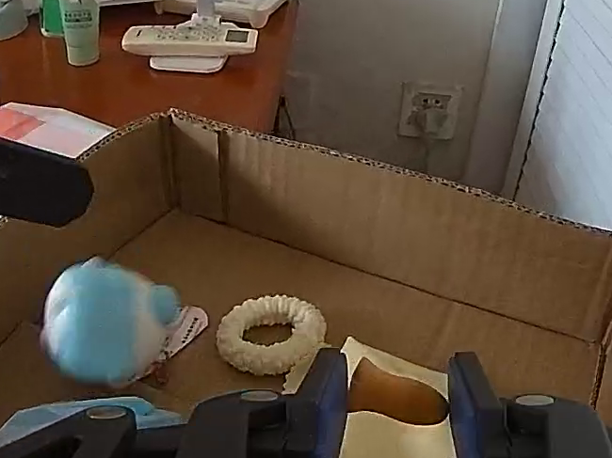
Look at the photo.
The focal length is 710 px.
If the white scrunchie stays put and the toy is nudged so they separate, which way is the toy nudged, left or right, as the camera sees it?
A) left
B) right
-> A)
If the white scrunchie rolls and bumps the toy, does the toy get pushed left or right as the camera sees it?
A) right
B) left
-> B)
